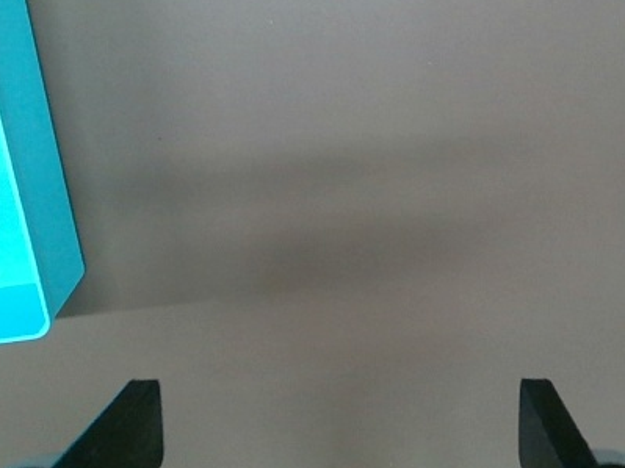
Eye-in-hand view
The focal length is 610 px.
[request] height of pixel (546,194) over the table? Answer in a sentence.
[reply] Relative to the table, the height of pixel (546,194) is 0.0cm.
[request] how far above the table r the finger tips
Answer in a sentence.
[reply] The tool tip's height over the table is 41.7cm.
